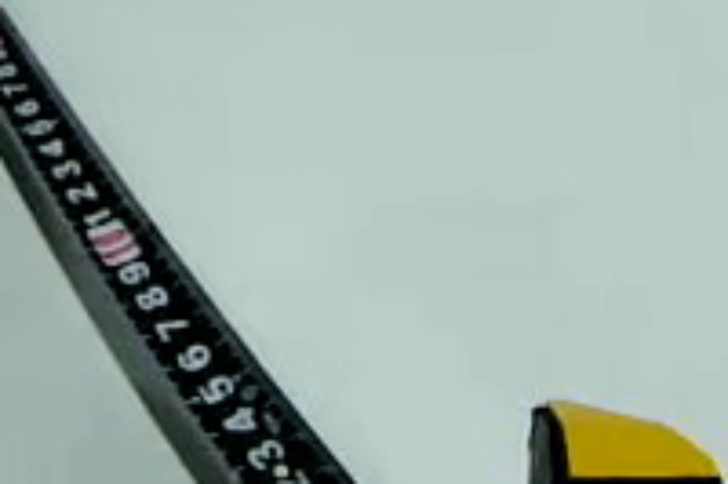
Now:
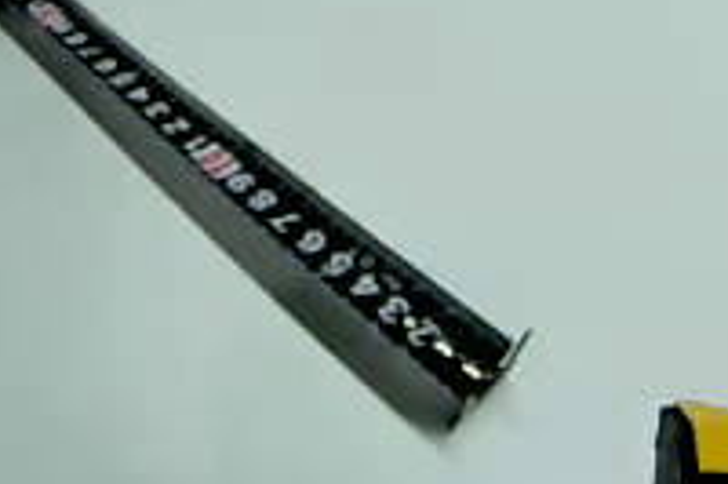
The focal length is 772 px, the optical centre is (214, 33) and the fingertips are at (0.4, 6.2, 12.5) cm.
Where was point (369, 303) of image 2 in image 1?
[240, 443]
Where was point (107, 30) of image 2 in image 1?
[37, 66]
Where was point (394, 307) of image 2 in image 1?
[267, 451]
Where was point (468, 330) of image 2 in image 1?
out of view
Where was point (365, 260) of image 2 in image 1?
[248, 390]
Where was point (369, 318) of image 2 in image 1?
[234, 463]
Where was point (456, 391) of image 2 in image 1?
out of view
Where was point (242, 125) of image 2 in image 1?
[147, 203]
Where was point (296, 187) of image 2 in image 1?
[192, 290]
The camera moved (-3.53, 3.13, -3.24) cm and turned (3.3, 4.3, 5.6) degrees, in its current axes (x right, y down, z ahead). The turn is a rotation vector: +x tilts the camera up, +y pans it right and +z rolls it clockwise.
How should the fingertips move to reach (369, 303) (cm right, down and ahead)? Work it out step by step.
Same point in image 1: (240, 443)
Lens distortion: too large to triangulate
Depth by eye: about 18.2 cm
Right of the camera: about 3.9 cm
Down from the camera: about 6.8 cm
Offset = (right, down, depth) - fingertips = (3.9, 6.8, 18.2) - (0.4, 6.2, 12.5) = (3.5, 0.6, 5.7) cm
Between the fingers? no
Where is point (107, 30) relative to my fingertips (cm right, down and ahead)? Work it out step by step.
Same point in image 1: (37, 66)
Lens distortion: small
Without the rotation = (37, 66) rotated by (-3.3, -4.3, -5.6) degrees = (-20, 132)
Shift in x = -20 - 107 = -127 px
Pixels from centre = -20 - 214 = -234 px
Depth = (focal length * move right - pixels from centre * move ahead) / shift = (772 * (-3.53) - (-234) * (-3.24)) / (-127) = (-2725.16 - 758.16) / (-127) = -3483.32 / (-127) = 27.4 cm
Right of the camera = (x - centre x) * depth / focal length = (107 - 214) * 27.4 / 772 = -3.8 cm
Down from the camera = (y - centre y) * depth / focal length = (30 - 33) * 27.4 / 772 = -0.1 cm
Offset = (right, down, depth) - fingertips = (-3.8, -0.1, 27.4) - (0.4, 6.2, 12.5) = (-4.2, -6.3, 14.9) cm
Between the fingers? no
